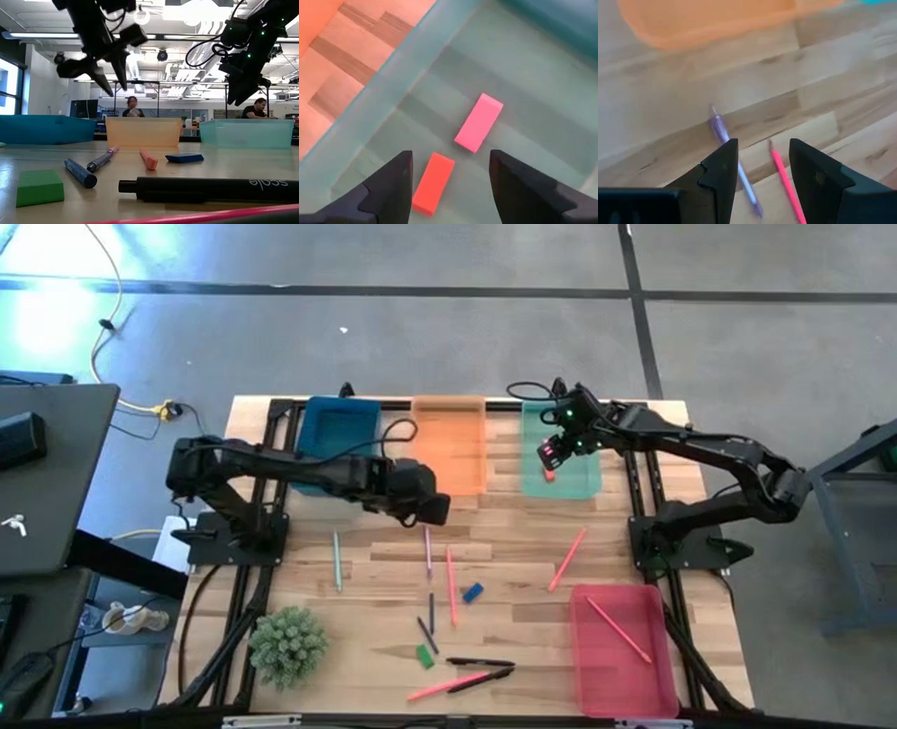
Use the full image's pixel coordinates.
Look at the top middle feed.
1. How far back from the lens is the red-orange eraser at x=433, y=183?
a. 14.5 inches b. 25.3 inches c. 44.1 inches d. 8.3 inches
d
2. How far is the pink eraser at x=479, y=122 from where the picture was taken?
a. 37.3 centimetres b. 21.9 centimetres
b
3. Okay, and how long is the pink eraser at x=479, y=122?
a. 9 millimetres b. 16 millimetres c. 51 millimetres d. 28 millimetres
c
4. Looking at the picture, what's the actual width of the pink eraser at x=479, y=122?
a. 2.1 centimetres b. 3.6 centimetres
a
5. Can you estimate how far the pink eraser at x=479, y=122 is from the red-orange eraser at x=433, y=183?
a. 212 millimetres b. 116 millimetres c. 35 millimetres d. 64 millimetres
d
